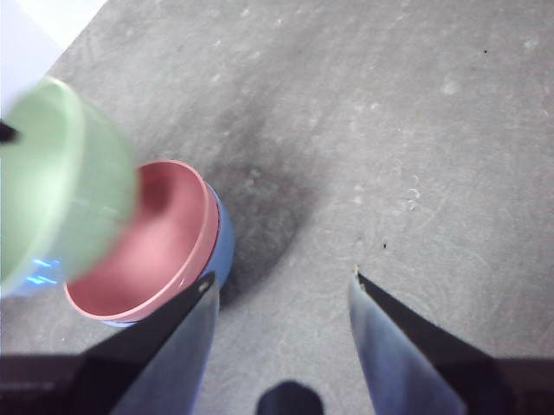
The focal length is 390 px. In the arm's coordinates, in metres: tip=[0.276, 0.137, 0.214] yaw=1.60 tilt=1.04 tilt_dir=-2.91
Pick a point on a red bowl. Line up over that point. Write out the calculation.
Red bowl: at (148, 252)
Going straight down, the gripper lands at: (371, 396)
Gap right in the image ≈ -0.195 m
Gap up in the image ≈ 0.134 m
Image right, in the arm's axes = (cos(yaw), sin(yaw)) = (cos(1.60), sin(1.60)) = (-0.029, 1.000)
Image up, in the arm's axes = (-sin(yaw), cos(yaw)) = (-1.000, -0.029)
Move = gap right · image right + gap up · image up = -0.195 · (-0.029, 1.000) + 0.134 · (-1.000, -0.029) = (-0.128, -0.199) m
Goal = tip + move = (0.276, 0.137) + (-0.128, -0.199) = (0.148, -0.062) m
Length of the move = √((-0.128)² + (-0.199)²) = 0.237 m
Lined up before moving (within 0.02 m)? 0.237 ≥ 0.02, so no
